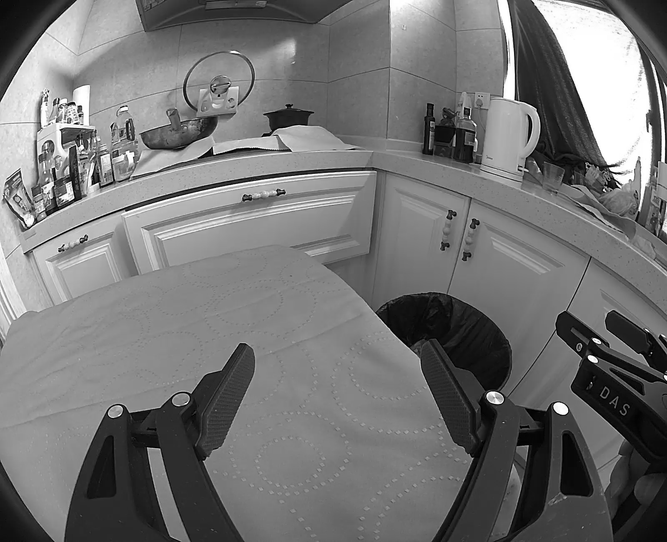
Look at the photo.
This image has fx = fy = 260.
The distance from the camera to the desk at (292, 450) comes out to 7.3 in.
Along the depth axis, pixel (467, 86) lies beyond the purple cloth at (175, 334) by 21.6 in.
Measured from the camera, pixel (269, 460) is 6.9 in away.
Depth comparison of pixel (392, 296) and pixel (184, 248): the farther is pixel (392, 296).
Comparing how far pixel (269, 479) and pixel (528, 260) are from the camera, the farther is pixel (528, 260).
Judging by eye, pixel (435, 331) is 21.0 in from the camera.
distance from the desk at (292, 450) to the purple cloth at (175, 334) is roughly 8.9 in
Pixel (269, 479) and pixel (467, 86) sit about 57.6 in from each other.
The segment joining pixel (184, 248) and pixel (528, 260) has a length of 34.0 in.
